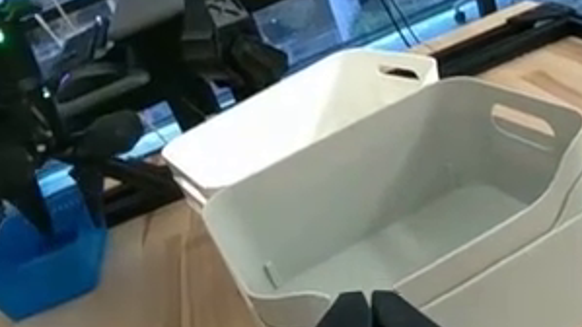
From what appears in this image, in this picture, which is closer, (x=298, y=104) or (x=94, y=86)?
(x=298, y=104)

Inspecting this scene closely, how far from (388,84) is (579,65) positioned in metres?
0.262

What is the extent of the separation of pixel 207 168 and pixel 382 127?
15.4 centimetres

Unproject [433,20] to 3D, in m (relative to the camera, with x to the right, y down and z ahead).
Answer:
(0.801, -0.797, 3.582)

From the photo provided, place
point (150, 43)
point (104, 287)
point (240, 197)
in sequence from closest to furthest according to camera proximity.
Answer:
1. point (240, 197)
2. point (104, 287)
3. point (150, 43)

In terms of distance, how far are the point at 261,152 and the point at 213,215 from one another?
0.465 feet

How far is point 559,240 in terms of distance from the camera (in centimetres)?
31.4

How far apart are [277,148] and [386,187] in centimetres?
12.6

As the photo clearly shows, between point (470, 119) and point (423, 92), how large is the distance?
36 mm

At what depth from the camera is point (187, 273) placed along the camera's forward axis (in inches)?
22.49

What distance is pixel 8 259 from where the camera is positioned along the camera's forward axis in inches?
26.18

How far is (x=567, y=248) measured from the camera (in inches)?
12.52

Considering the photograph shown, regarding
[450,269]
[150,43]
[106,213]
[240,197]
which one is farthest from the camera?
[150,43]

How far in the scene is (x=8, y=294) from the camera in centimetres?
59.1

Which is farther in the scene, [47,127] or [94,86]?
[94,86]

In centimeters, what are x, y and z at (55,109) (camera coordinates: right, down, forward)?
(-19.7, -4.4, 54.0)

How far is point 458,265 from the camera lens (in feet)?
0.988

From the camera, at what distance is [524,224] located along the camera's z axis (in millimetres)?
303

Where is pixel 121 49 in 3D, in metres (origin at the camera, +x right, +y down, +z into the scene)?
(-0.290, -0.193, 1.110)

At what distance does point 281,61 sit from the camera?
0.701m

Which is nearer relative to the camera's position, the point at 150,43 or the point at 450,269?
the point at 450,269

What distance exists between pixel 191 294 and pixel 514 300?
29.9 cm

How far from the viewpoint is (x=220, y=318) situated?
0.492 m
